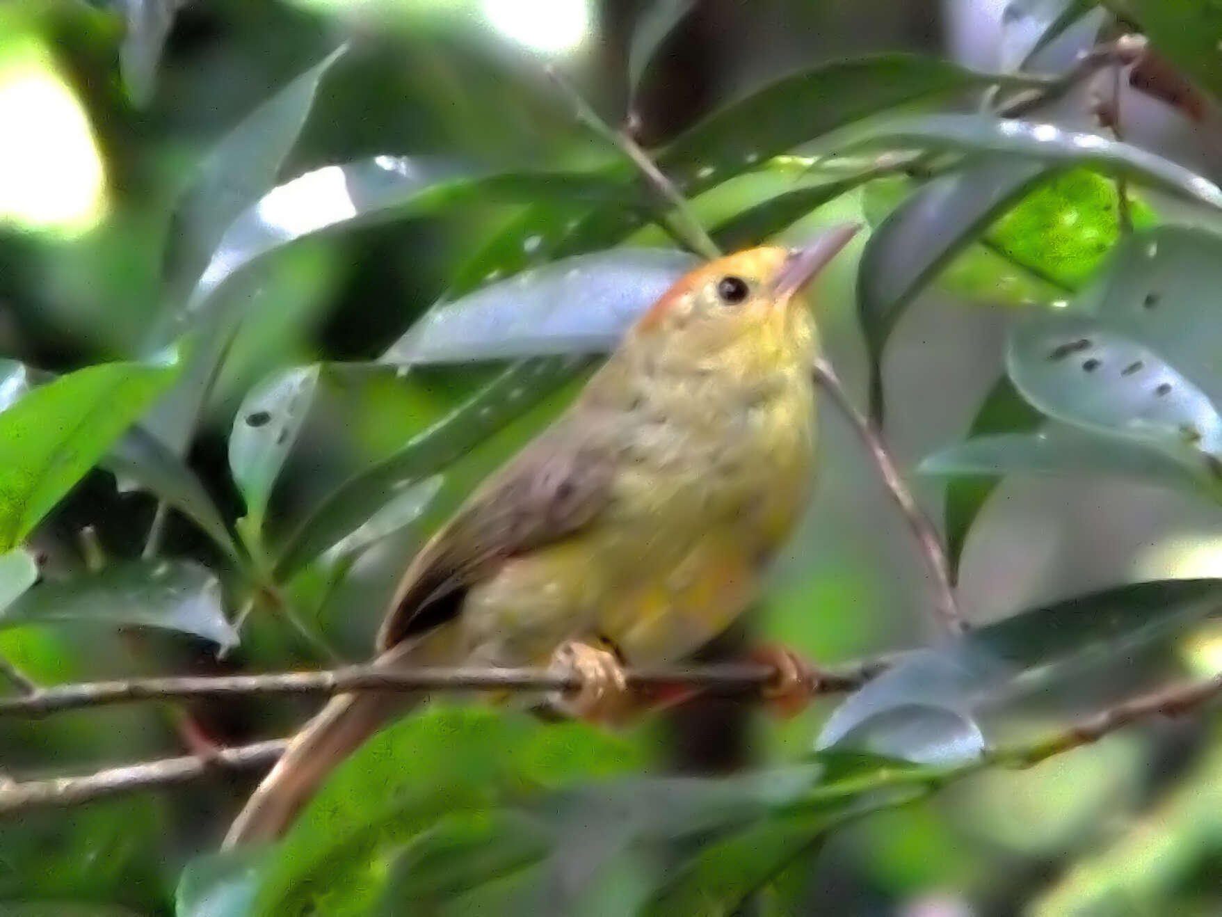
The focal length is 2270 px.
Judging by the image, how wide do you think the thin twig near column 901, row 501 is? Answer in a sentence.
Measured across, the thin twig near column 901, row 501 comes to 2 mm.

From where this photo was taken, how far away is the leaf near column 773, row 131? Answer in a sentence.
The distance between the camera and the leaf near column 773, row 131 comes out to 281 mm.

Test: the small yellow bird near column 611, row 513 width greater than 80 mm? Write 1 for yes and 0 for no.
0

Give the depth of the small yellow bird near column 611, row 513 relative to the camera. Answer in a sentence.
The depth at the small yellow bird near column 611, row 513 is 307 mm.

